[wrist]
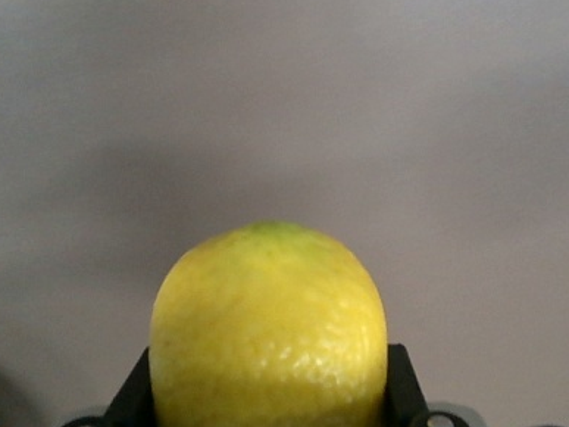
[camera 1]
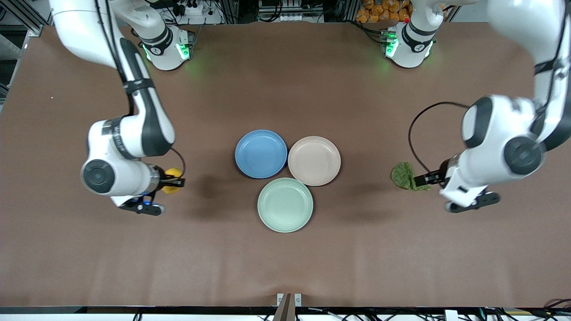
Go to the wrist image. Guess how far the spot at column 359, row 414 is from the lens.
Around 13.5 cm.
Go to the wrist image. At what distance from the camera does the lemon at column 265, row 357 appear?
13.0 cm or so.
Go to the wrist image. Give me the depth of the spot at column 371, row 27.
25.8 cm, roughly.
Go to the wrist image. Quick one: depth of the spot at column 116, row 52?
I'd say 26.7 cm.
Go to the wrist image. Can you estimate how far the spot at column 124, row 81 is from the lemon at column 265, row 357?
Best guess: 18.7 cm.
